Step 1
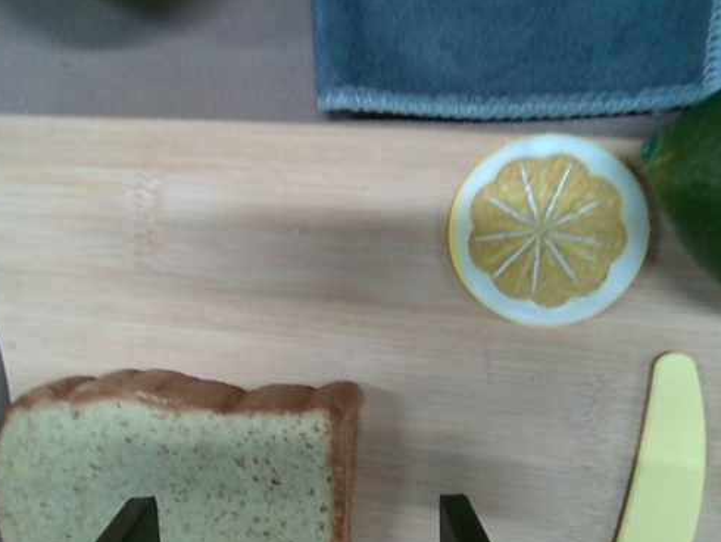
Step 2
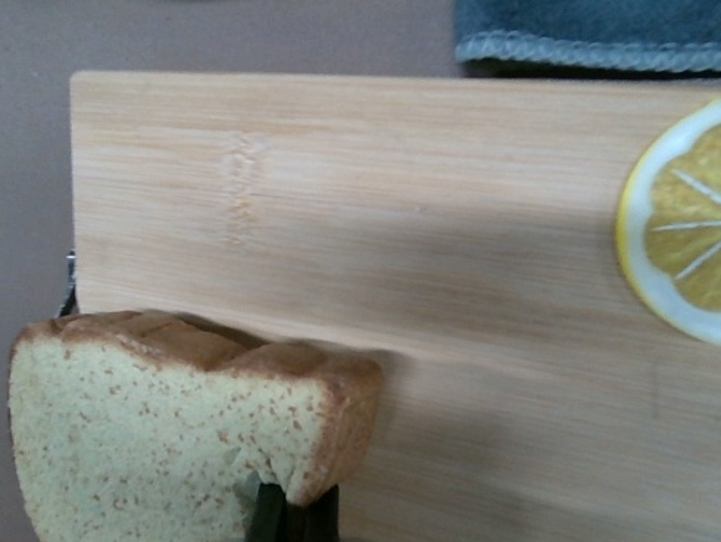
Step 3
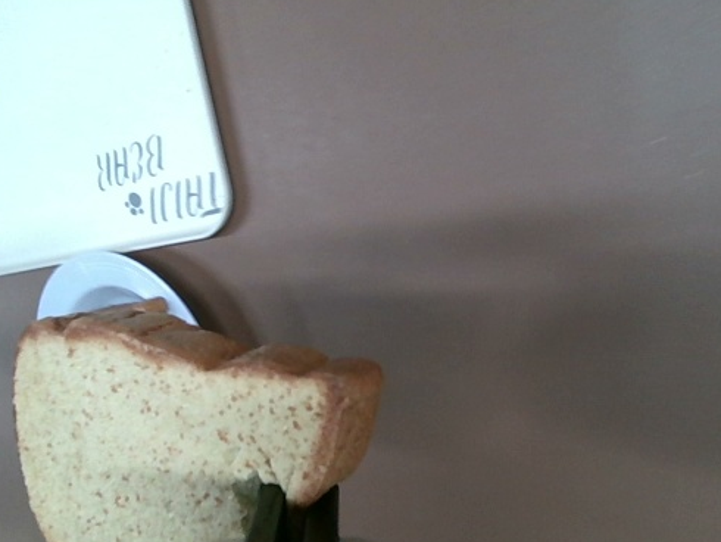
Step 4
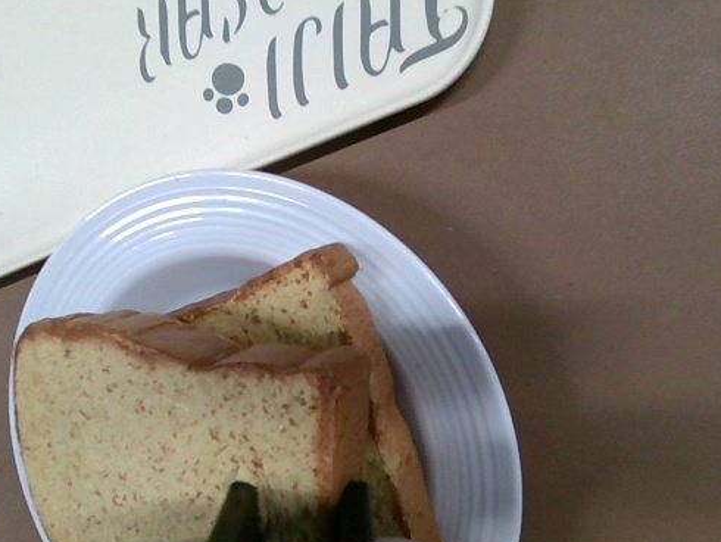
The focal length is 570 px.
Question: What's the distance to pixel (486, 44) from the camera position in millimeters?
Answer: 200 millimeters

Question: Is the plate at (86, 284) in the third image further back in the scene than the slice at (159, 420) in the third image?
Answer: yes

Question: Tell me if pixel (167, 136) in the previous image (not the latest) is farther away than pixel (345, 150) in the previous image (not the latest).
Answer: yes

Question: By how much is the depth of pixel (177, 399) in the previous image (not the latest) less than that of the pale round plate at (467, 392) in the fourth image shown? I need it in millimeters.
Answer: 24 millimeters

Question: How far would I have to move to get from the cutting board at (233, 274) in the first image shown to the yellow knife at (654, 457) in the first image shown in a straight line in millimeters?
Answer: 154 millimeters

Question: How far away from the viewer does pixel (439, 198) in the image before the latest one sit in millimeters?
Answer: 355 millimeters

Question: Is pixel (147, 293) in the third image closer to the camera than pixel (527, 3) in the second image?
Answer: no

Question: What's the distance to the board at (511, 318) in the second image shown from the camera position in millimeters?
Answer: 157 millimeters

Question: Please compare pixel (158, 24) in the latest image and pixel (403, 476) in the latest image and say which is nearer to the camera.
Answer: pixel (403, 476) in the latest image

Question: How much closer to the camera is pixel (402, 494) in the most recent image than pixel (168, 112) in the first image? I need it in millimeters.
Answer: 31 millimeters

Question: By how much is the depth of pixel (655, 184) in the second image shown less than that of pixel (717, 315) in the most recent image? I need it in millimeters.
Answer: 44 millimeters

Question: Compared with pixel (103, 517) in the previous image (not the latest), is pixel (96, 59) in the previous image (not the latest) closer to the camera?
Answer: no

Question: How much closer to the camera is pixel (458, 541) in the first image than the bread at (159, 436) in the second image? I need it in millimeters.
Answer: 32 millimeters

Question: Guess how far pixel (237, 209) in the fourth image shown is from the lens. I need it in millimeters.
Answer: 198 millimeters

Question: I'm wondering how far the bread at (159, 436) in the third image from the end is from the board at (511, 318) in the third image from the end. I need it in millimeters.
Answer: 103 millimeters

